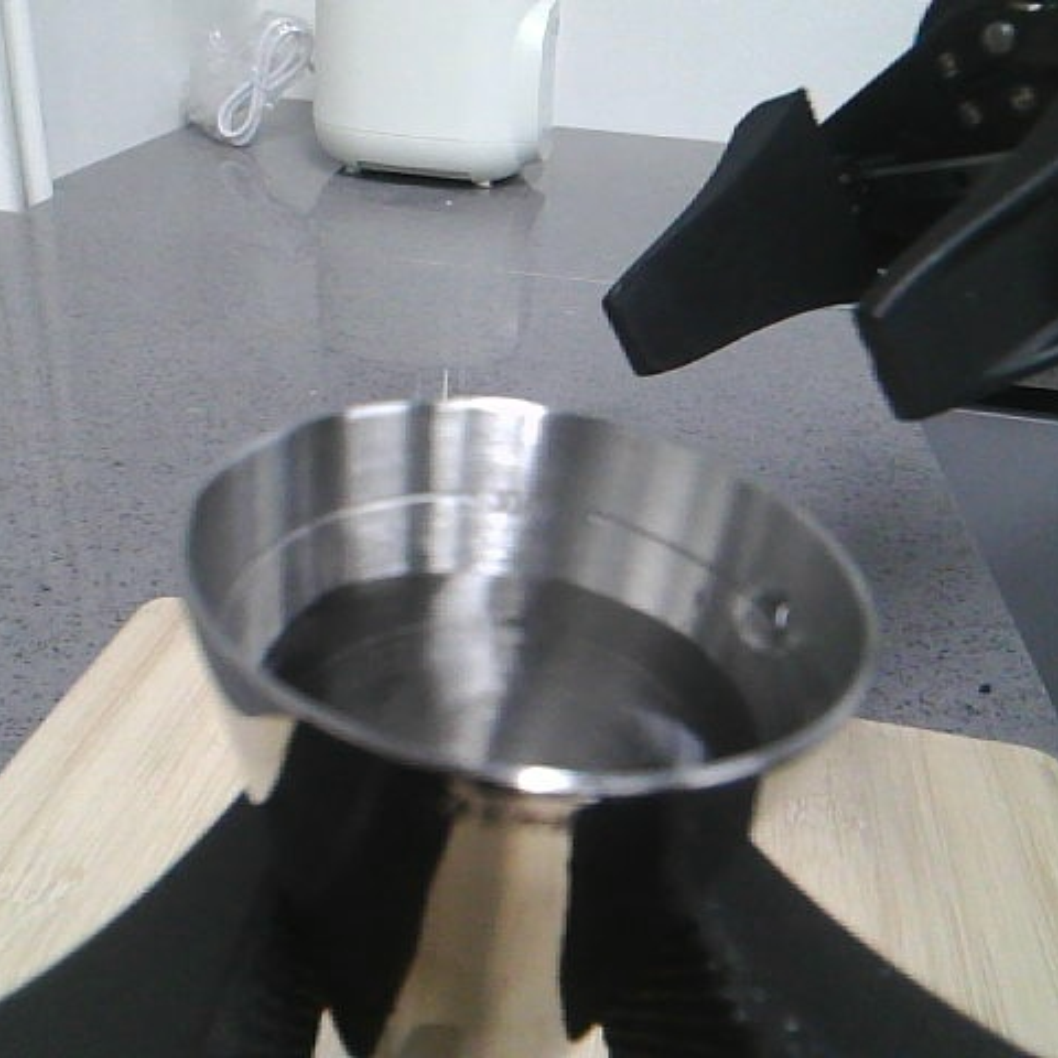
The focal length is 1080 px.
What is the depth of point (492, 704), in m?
0.100
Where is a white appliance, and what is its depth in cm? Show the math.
Location: (430, 87)
Endpoints: (319, 87), (552, 93)
Span in the image = √((552 - 319)² + (93 - 87)²) = 233 px
Actual span ≈ 20.5 cm
Distance = focal length × actual span / span in the image = 1080 × 20.5 / 233 = 95.0 cm
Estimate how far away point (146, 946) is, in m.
0.071
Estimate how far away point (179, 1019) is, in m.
0.063
